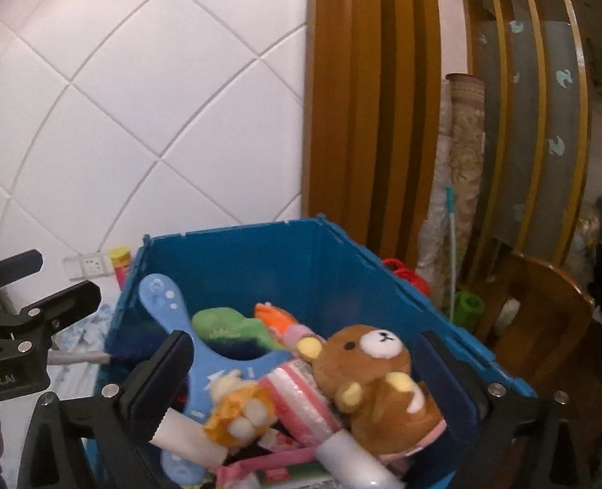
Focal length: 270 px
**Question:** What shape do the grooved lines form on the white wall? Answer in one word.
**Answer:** Diamonds

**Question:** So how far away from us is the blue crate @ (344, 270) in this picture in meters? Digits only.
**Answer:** 0.499

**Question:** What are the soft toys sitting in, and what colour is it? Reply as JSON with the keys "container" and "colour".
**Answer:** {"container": "bin", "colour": "blue"}

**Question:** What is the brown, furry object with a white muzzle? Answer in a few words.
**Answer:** A plush teddy bear

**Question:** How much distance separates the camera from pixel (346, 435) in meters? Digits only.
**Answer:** 0.210

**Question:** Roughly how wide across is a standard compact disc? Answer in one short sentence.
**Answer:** A standard compact disc is about 12 centimetres across.

